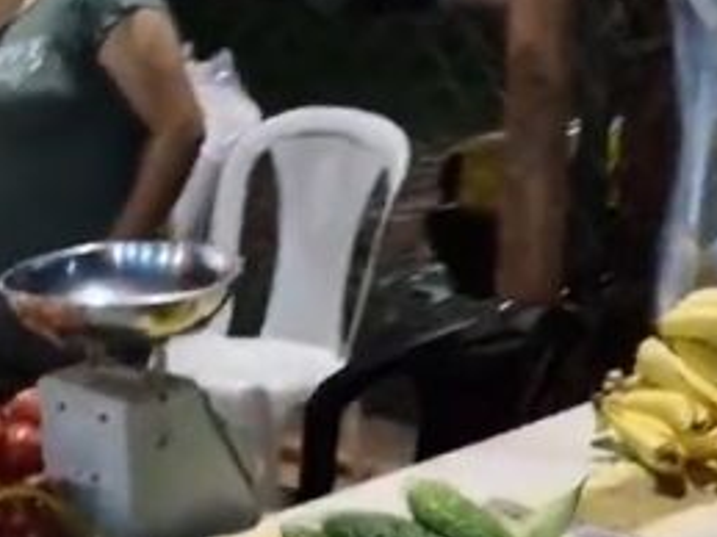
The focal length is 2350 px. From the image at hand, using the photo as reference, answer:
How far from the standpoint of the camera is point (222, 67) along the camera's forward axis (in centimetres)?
531

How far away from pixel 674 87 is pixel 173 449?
76.1 inches

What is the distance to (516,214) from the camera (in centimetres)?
428

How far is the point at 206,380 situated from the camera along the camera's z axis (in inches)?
168

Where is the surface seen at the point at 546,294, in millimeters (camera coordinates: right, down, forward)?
(338, 48, 4273)

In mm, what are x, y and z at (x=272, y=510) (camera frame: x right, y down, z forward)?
(-122, 344, 3336)

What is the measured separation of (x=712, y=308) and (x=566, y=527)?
84cm

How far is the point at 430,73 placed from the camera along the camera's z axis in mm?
6800

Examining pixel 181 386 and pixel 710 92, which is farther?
pixel 710 92

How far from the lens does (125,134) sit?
3.81m

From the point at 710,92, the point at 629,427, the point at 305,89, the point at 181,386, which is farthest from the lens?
the point at 305,89

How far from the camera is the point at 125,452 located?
249cm

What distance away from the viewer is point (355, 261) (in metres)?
4.77

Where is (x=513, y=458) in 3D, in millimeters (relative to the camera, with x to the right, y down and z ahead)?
(213, 261, 3257)

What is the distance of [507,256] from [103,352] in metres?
1.84

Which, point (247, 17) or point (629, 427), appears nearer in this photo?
point (629, 427)

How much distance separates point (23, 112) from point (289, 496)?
1491 mm

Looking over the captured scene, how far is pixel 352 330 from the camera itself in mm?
4848

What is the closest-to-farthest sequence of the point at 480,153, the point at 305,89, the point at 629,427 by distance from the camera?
1. the point at 629,427
2. the point at 480,153
3. the point at 305,89

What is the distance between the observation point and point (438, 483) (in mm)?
2881

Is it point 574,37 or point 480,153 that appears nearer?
point 574,37

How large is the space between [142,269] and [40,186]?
1.14 m

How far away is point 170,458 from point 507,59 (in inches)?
73.2
